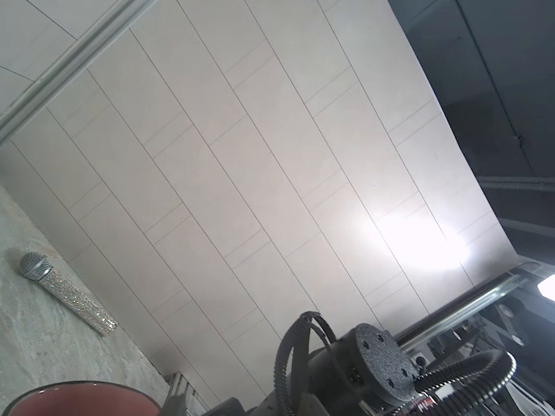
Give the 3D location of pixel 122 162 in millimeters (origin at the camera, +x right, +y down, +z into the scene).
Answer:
(-391, -106, 703)

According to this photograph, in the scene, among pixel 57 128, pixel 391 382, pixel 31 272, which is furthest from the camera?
pixel 57 128

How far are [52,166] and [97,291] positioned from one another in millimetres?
318

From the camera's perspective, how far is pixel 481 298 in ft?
2.779

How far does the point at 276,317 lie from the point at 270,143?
0.438 meters

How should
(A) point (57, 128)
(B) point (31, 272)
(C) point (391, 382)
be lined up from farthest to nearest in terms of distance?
(A) point (57, 128) → (B) point (31, 272) → (C) point (391, 382)

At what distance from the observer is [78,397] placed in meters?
0.162

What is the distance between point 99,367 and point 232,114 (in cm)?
61.3

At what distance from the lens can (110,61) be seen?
26.79 inches

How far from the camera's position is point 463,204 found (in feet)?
2.747

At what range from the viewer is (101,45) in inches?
26.21

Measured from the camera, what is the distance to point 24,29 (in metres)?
0.518

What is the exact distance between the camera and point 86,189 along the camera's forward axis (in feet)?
2.279

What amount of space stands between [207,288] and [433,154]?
66.8 centimetres

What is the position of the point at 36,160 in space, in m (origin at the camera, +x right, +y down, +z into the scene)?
(-0.601, -0.112, 0.671)

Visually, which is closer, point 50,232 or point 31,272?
point 31,272

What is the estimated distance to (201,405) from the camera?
0.763 metres

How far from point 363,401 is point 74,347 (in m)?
0.578

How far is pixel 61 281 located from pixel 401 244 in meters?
0.826

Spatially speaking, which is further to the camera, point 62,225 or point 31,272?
point 62,225

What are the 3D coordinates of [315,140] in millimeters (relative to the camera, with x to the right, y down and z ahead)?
(88, -154, 767)

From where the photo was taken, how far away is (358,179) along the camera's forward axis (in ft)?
2.600
